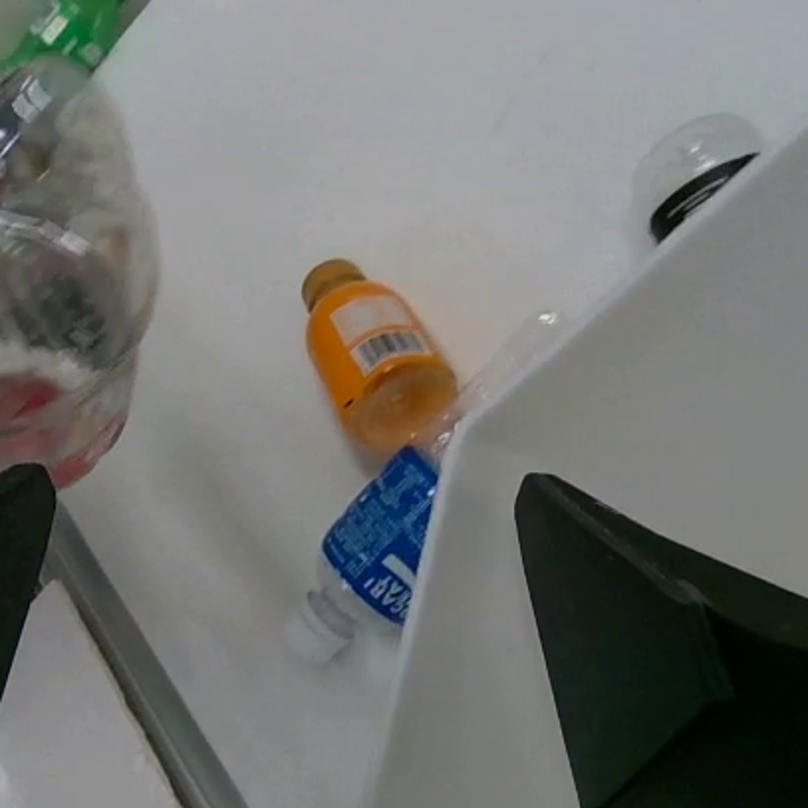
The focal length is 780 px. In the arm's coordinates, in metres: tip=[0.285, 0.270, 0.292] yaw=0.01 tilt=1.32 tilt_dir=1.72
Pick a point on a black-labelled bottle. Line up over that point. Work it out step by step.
Black-labelled bottle: pixel (693, 163)
Where the gripper would land: (567, 637)
Offset right in the image: about 0.093 m
Offset up in the image: about 0.201 m
Image right, in the arm's axes = (cos(yaw), sin(yaw)) = (cos(0.01), sin(0.01)) = (1.000, 0.010)
Image up, in the arm's axes = (-sin(yaw), cos(yaw)) = (-0.010, 1.000)
Move = offset right * image right + offset up * image up = 0.093 * (1.000, 0.010) + 0.201 * (-0.010, 1.000) = (0.091, 0.202) m
New position = tip + move = (0.285, 0.270) + (0.091, 0.202) = (0.376, 0.472) m
Length of the move = sqrt(0.091^2 + 0.202^2) = 0.222 m
Already lined up (within 0.02 m)? 0.222 >= 0.02, so no
